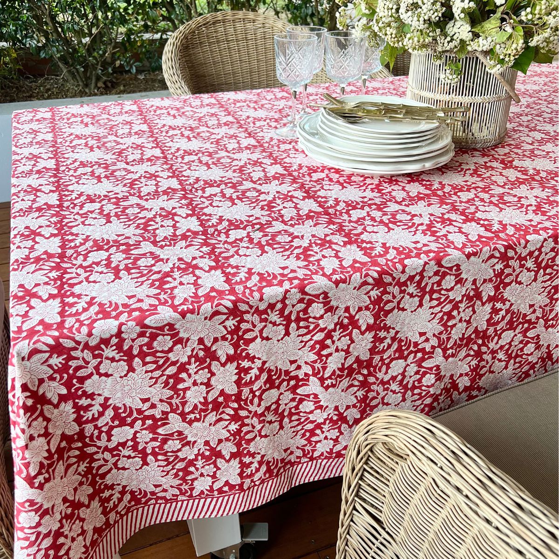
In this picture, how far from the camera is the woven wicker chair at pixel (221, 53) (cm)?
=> 260.3
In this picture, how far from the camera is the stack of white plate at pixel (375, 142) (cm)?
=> 152.0
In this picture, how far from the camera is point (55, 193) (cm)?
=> 149.3
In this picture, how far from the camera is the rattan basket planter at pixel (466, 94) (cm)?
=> 162.2
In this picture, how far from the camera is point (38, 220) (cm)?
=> 140.5
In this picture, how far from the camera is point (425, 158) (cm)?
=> 153.5
